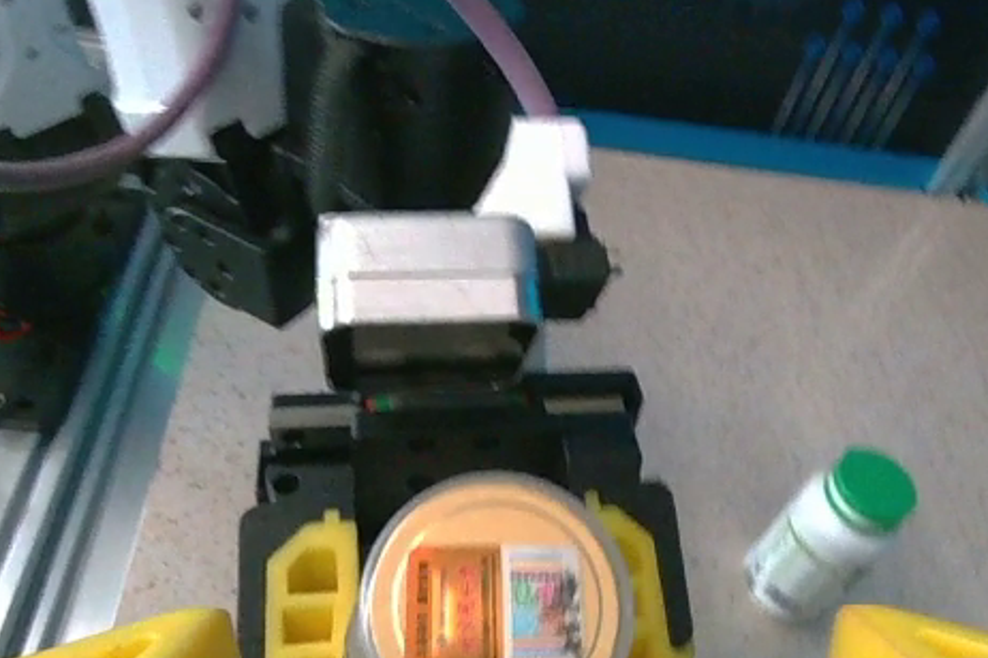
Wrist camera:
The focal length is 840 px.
**Question:** Which would turn out longer in real life, the green cap at (875, 490) or the orange printed label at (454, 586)?
**Answer:** The green cap

**Question:** Is the orange printed label to the right of the green cap at (875, 490) or to the left of it, in the image?
**Answer:** Left

**Question:** If someone dragged the green cap at (875, 490) to the orange printed label, would that drag bring the object closer to the camera or farther from it?
**Answer:** Closer

